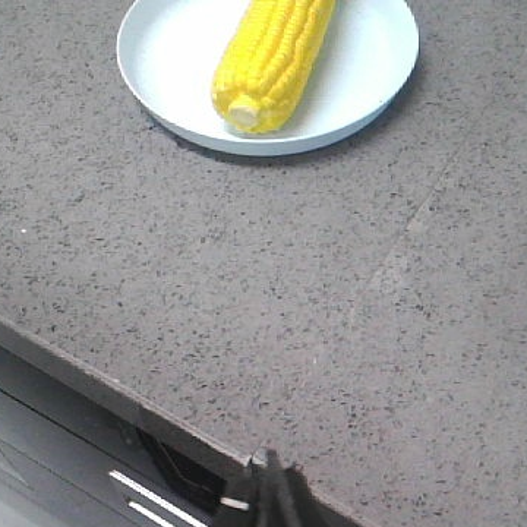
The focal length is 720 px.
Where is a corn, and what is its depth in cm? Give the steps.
Pixel: (262, 73)
Endpoints: (231, 43), (310, 74)
Size in the image = √((310 - 231)² + (74 - 43)²) = 85 px
Actual size ≈ 4.8 cm
Distance from the camera = focal length × actual size / size in the image = 720 × 4.8 / 85 = 40.7 cm
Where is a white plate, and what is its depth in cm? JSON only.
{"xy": [170, 40], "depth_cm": 46.8}
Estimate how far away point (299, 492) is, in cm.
10.7
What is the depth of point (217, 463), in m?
0.336
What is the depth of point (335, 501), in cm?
30.9
